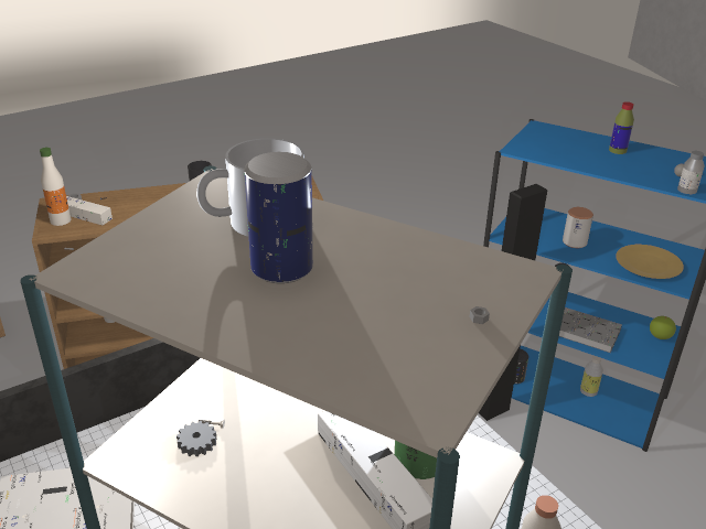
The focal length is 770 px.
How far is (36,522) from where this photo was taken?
3.863ft

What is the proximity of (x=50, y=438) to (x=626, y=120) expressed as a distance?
5.703 ft

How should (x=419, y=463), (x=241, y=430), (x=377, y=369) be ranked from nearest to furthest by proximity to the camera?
(x=377, y=369) → (x=419, y=463) → (x=241, y=430)

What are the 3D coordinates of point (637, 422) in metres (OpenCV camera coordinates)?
(0.949, 0.530, 2.604)

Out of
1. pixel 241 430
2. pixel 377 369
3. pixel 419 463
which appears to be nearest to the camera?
pixel 377 369

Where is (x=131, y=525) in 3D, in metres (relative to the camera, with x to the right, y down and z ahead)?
(-0.353, 0.417, 1.209)

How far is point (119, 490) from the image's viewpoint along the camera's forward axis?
0.92 meters

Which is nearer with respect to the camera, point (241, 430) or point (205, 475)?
point (205, 475)

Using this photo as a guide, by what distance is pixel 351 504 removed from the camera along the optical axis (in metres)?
0.91

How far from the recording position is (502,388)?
2555 mm

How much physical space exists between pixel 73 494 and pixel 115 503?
7.5 cm

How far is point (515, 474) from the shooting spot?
37.38 inches

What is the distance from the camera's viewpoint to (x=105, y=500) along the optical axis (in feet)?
3.99

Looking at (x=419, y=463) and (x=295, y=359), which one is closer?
(x=295, y=359)

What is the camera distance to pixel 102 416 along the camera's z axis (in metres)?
1.40

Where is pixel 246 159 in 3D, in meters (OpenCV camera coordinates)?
(-0.125, -0.123, 0.892)

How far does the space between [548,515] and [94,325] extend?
1.84m

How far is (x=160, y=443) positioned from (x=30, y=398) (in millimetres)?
439

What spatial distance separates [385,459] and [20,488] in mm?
677

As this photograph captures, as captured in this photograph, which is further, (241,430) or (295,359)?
(241,430)

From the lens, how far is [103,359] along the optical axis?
135.0 cm

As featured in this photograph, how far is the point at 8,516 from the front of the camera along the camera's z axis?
1.19m

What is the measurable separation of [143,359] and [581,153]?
1465mm
